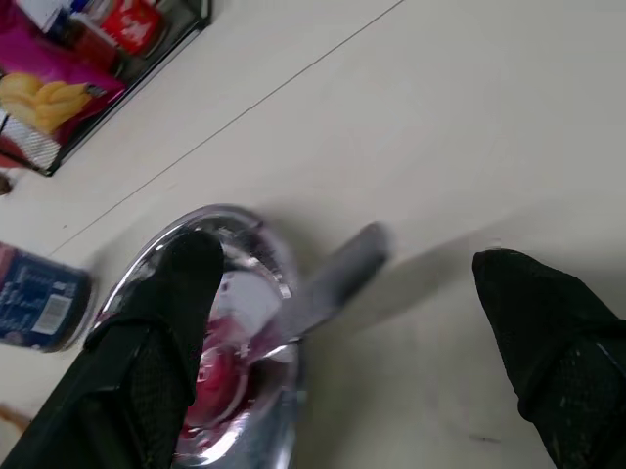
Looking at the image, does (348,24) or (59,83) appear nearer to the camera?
(348,24)

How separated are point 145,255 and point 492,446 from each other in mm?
170

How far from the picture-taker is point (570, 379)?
64 millimetres

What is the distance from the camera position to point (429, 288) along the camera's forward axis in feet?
0.402

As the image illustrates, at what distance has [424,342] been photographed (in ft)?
0.381

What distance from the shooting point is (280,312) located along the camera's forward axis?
4.79 inches

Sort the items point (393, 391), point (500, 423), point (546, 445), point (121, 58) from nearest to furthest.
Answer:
point (546, 445)
point (500, 423)
point (393, 391)
point (121, 58)

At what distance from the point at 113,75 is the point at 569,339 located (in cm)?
54.8

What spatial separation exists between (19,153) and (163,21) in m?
0.330

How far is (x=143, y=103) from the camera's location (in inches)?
15.33

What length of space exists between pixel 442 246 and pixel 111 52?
50.8 centimetres

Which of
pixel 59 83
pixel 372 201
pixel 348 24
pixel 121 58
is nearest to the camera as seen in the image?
pixel 372 201

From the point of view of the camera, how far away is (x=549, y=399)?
6.9 centimetres

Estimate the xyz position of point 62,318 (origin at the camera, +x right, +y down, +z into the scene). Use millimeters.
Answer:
(-163, 56, 252)

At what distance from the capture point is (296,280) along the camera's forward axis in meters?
0.131

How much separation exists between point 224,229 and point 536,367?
0.427 feet

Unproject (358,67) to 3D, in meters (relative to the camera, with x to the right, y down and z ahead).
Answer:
(0.026, -0.086, 0.198)

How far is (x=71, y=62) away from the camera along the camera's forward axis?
0.407m

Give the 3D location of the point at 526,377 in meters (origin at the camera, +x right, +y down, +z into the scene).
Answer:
(0.042, 0.028, 0.073)

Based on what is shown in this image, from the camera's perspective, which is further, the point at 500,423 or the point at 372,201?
the point at 372,201

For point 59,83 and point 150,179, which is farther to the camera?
point 59,83

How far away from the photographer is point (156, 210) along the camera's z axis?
0.268 m

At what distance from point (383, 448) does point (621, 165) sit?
4.07 inches
